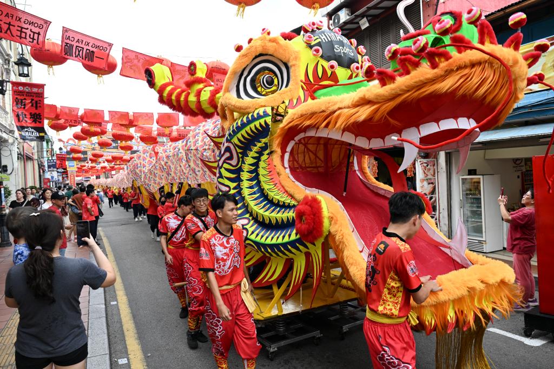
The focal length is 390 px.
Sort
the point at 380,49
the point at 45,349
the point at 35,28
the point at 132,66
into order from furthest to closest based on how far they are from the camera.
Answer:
the point at 380,49 > the point at 132,66 > the point at 35,28 > the point at 45,349

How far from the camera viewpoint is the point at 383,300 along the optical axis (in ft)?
7.04

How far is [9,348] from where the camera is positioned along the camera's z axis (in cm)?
376

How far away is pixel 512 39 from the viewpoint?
81.7 inches

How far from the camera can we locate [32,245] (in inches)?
81.2

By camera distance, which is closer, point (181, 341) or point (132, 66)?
point (181, 341)

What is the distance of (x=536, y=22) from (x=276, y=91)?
6104mm

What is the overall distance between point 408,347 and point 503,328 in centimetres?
270

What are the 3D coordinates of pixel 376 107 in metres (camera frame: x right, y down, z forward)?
(0.62, -0.48, 2.41)

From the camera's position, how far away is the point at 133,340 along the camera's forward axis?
13.4ft

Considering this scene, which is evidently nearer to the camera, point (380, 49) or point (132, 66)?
point (132, 66)

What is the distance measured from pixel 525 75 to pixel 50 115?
39.3ft

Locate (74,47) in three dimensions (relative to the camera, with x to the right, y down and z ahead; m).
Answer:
(-3.64, -2.47, 6.98)

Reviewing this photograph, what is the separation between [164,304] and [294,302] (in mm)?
2187

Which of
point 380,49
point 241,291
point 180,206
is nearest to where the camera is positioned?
point 241,291

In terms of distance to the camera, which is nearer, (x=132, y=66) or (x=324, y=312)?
(x=324, y=312)

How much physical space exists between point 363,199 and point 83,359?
2.71 metres

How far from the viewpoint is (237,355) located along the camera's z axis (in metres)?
3.70

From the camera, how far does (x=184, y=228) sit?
4.26 metres

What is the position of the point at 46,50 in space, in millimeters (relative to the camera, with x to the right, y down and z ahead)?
(-4081, -2378, 6883)

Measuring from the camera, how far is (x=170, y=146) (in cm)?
952

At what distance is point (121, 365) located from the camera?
11.6 ft

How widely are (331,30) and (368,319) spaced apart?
2.89 m
